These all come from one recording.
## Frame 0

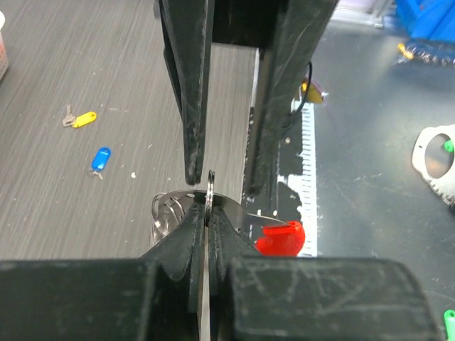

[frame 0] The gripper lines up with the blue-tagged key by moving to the left.
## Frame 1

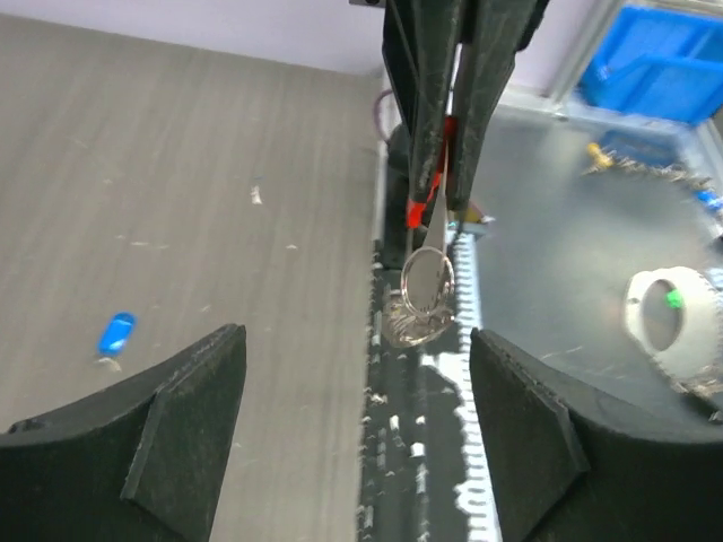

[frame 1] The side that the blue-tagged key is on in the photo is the left.
